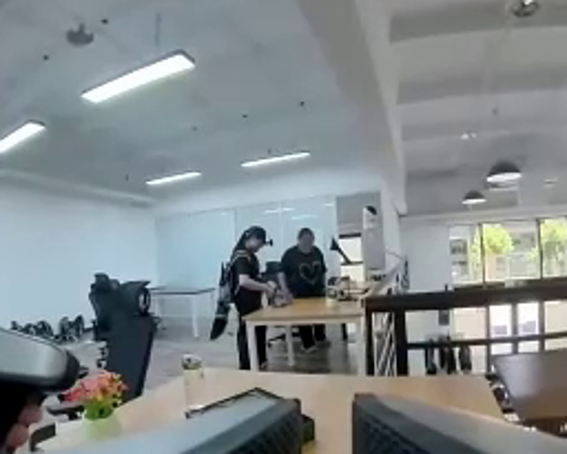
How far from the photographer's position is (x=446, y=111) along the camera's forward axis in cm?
516.5

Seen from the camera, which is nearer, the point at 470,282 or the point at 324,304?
the point at 324,304

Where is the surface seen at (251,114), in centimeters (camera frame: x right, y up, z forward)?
(-57.8, 195.5, 568.5)

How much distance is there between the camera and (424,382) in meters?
1.056

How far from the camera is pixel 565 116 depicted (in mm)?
4720

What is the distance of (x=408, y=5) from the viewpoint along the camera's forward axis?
308.8 cm

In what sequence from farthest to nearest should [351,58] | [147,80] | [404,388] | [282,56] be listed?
[282,56] → [147,80] → [351,58] → [404,388]

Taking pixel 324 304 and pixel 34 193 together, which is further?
pixel 34 193

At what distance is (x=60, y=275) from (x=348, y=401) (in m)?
6.440

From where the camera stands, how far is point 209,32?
3497 millimetres

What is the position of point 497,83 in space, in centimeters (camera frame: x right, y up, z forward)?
(314.0, 221.5, 419.0)

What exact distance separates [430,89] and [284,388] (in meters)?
4.950

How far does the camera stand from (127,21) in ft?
10.319

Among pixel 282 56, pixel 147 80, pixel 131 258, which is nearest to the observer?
pixel 147 80

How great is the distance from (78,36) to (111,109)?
328.3 cm

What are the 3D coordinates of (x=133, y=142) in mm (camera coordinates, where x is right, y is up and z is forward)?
(-3007, 1679, 6458)

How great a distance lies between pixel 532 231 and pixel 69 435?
7.760 metres

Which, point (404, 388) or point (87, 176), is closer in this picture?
point (404, 388)

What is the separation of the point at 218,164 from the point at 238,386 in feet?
20.691

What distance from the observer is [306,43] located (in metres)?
3.789

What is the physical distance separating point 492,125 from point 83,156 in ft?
25.607

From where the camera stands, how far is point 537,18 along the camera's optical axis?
277.0 cm

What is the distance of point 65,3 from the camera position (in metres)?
2.697
